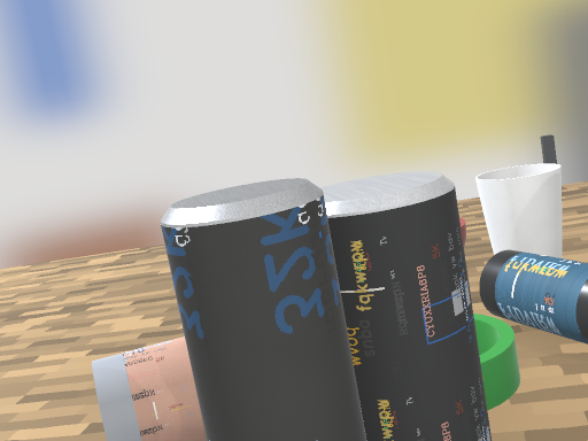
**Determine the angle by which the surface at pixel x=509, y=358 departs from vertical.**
About 0 deg.

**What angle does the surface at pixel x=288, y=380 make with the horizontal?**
About 90 deg.

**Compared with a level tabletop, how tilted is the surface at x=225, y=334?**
About 90 deg.

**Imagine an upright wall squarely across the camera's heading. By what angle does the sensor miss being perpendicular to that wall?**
About 81 deg.

